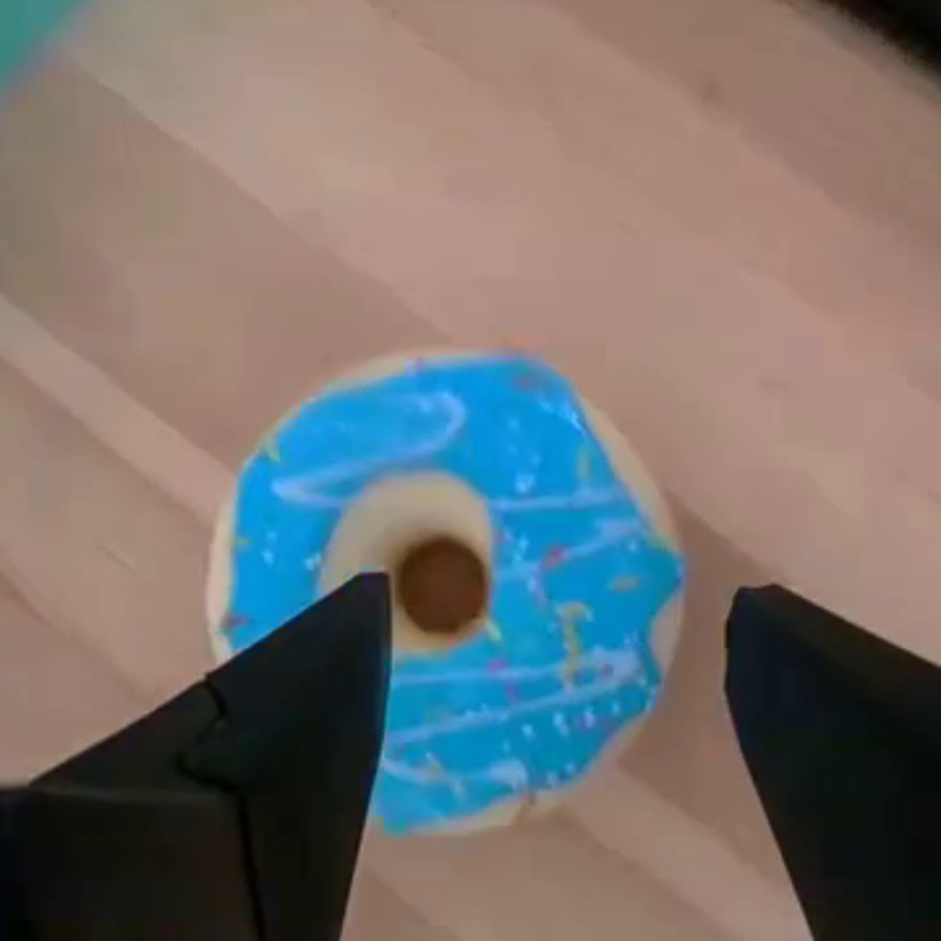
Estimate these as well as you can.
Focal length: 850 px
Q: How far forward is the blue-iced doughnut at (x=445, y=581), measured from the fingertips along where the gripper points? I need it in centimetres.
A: 3.5
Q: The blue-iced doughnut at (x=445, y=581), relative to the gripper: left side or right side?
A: left
